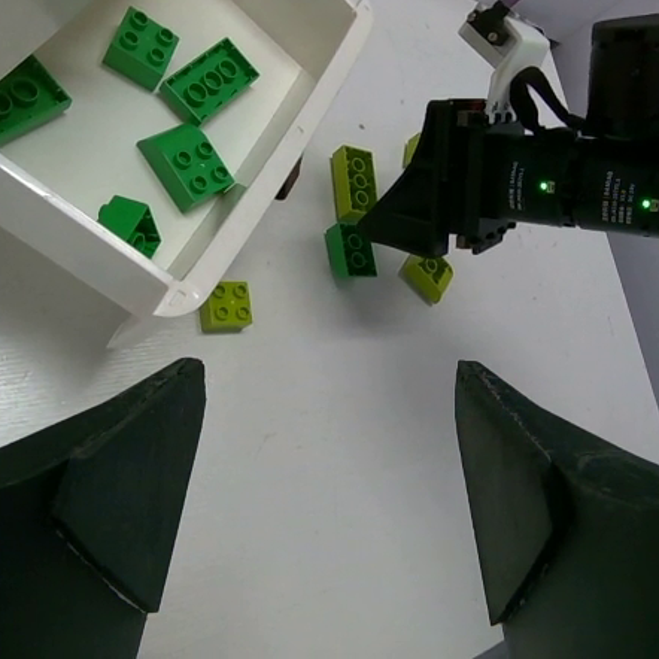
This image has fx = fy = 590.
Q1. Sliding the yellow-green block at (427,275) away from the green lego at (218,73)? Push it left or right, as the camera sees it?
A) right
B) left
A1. A)

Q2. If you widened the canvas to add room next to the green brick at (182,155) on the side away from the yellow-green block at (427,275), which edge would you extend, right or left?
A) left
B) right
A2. A)

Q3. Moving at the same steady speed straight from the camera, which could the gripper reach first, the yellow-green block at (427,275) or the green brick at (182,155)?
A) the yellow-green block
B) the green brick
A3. B)

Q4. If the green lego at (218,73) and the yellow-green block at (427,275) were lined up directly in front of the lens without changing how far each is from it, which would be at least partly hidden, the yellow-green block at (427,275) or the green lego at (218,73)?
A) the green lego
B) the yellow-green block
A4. B)

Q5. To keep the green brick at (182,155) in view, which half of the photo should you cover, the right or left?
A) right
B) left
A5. A)

